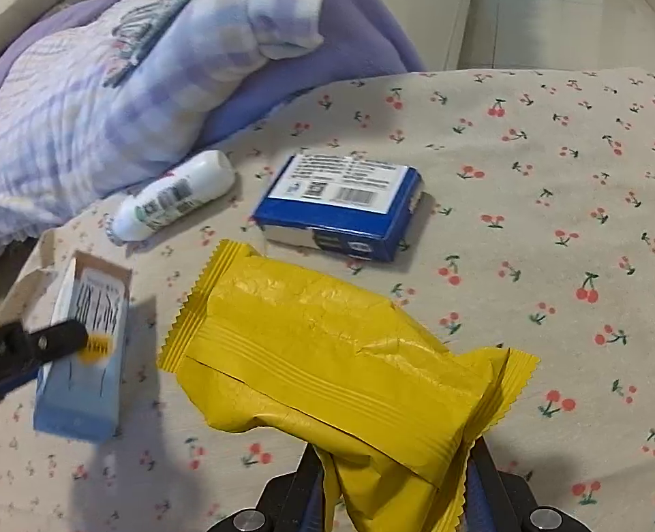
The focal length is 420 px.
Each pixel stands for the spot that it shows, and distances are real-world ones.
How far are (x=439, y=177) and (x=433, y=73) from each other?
0.375 ft

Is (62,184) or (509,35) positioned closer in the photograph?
(62,184)

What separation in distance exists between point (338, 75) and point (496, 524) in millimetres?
340

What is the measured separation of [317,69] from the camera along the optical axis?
0.325 meters

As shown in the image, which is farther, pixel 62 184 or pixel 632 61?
pixel 632 61

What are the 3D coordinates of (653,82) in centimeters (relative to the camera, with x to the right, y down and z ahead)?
(28.4, -18.8, 27.5)

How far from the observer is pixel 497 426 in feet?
0.561

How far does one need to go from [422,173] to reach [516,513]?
0.240 metres

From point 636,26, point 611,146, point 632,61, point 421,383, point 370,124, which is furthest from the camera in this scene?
point 636,26

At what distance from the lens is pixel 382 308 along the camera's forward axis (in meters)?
0.125

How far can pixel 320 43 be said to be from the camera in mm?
285

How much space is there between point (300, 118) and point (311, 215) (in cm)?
13.5

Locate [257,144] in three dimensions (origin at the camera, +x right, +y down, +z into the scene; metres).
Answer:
(-0.062, -0.105, 0.349)

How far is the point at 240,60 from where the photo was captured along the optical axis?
0.947ft

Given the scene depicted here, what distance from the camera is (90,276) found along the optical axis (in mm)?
246

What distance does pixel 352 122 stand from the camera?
320 millimetres

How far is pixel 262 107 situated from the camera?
0.358m

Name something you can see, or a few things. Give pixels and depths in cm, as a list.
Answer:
- crumpled yellow wrapper [339, 373]: 10.9 cm
